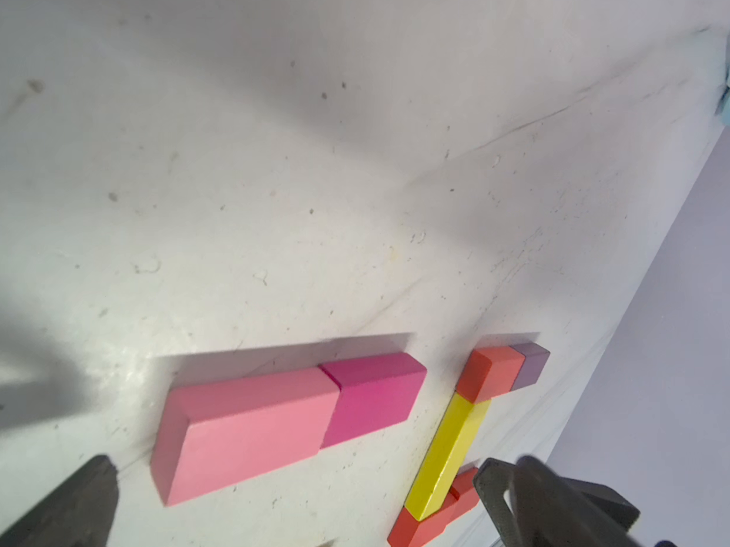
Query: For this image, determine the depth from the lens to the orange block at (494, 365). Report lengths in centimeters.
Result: ~24.8 centimeters
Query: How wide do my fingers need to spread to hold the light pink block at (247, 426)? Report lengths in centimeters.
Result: ~3.3 centimeters
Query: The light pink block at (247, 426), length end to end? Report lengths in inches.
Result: ~2.5 inches
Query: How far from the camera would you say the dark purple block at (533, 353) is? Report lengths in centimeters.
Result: ~30.3 centimeters
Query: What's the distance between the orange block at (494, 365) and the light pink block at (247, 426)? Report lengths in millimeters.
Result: ~183 millimeters
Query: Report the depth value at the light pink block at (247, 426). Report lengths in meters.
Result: ~0.122 meters
